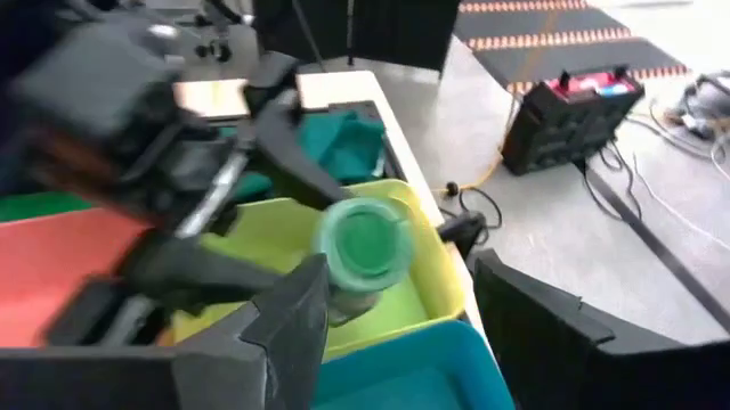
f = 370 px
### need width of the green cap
4.6 cm.

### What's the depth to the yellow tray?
31.9 cm.

